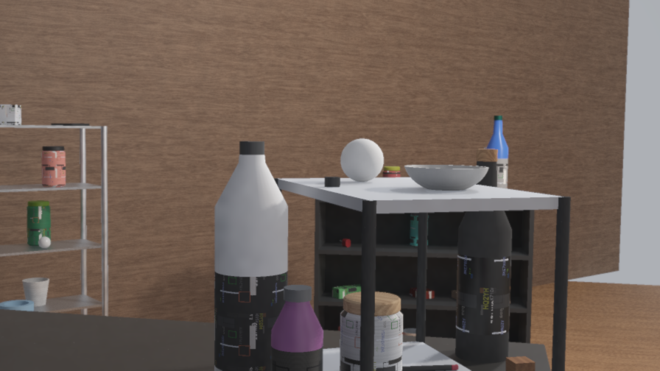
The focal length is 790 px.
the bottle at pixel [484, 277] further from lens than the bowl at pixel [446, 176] yes
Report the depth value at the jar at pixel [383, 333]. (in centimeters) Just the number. 87.9
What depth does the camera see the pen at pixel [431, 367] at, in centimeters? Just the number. 103.3
